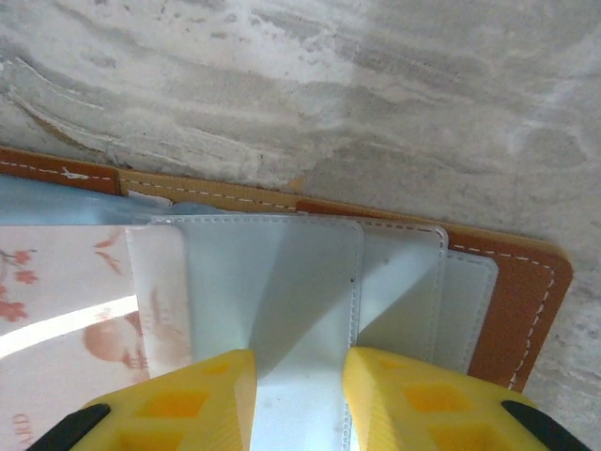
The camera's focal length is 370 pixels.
distance from camera to the point at <11, 147>? No need to be exact. Answer: 10 cm
What is the depth value of the point at <418, 50>? No need to be exact. Answer: 7 cm
Report the depth value at the point at <201, 370>. No need to be exact. Answer: 8 cm
How far does the camera sit from the point at <397, 320>? No need to be exact. Answer: 8 cm
How far into the scene is the point at <315, 275>, counting from the camera? No need to be exact. Answer: 8 cm
